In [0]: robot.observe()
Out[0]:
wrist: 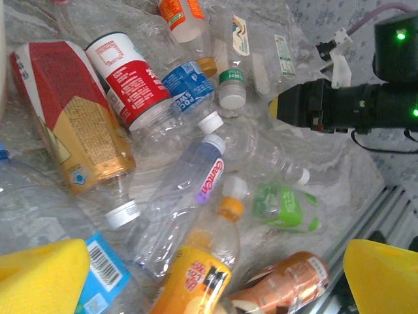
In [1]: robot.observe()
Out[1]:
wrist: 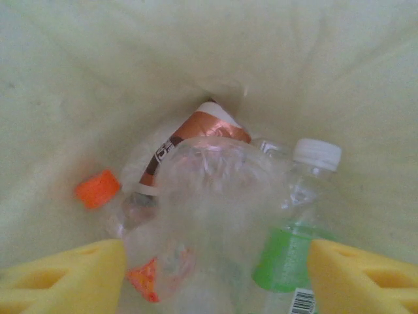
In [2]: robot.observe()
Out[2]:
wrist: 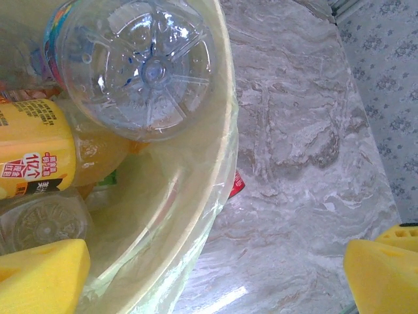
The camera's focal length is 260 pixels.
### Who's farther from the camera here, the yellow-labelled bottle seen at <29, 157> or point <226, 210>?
point <226, 210>

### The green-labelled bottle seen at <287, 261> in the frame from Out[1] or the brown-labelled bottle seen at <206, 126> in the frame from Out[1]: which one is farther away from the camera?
the brown-labelled bottle

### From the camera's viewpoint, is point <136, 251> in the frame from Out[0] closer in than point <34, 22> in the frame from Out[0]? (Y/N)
Y

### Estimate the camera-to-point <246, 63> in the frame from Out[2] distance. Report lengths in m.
0.523 m

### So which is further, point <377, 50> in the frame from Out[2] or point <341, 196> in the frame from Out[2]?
point <377, 50> in the frame from Out[2]

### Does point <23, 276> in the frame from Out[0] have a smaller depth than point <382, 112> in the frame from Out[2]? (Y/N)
Y

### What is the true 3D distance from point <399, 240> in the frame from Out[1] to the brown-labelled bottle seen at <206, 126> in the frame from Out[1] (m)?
0.150 m

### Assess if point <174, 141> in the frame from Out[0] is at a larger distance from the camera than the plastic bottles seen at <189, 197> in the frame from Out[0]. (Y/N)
Y

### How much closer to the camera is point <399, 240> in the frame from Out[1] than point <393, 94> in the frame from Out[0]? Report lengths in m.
0.131 m

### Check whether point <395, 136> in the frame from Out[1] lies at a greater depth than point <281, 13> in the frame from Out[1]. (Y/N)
Y

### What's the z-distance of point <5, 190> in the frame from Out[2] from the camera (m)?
0.140 m

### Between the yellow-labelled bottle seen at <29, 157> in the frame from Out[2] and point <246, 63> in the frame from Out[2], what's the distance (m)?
0.460 m

